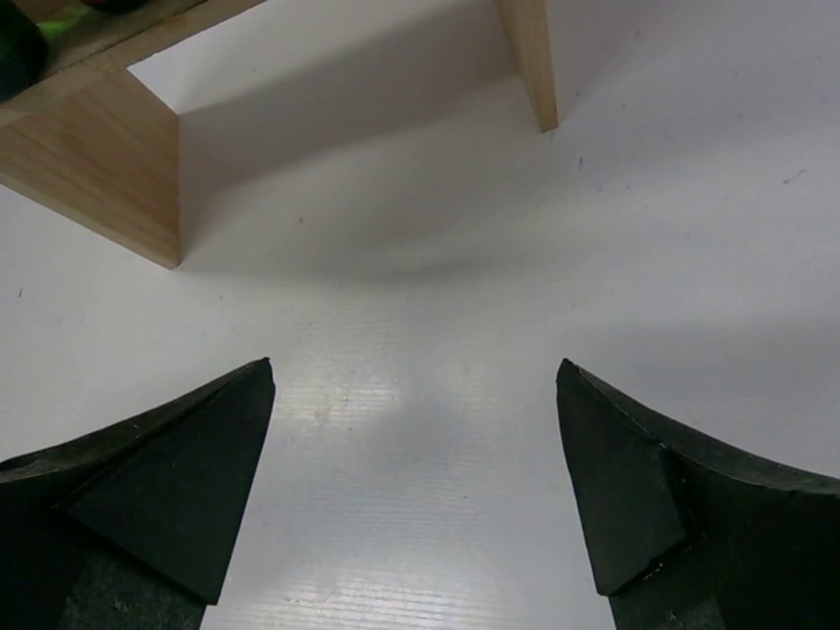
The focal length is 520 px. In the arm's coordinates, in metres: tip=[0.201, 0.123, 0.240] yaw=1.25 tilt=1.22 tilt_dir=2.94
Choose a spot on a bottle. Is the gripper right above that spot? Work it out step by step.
Bottle: at (24, 49)
Spot straight below the gripper: (529, 441)
Gap right in the image ≈ -0.247 m
Gap up in the image ≈ 0.207 m
Image right, in the arm's axes = (cos(yaw), sin(yaw)) = (cos(1.25), sin(1.25)) = (0.315, 0.949)
Image up, in the arm's axes = (-sin(yaw), cos(yaw)) = (-0.949, 0.315)
Move = gap right × image right + gap up × image up = -0.247 × (0.315, 0.949) + 0.207 × (-0.949, 0.315) = (-0.274, -0.169) m
New position = tip + move = (0.201, 0.123) + (-0.274, -0.169) = (-0.073, -0.046) m
Length of the move = √((-0.274)² + (-0.169)²) = 0.322 m
Lined up (within 0.02 m)? 0.322 ≥ 0.02, so no
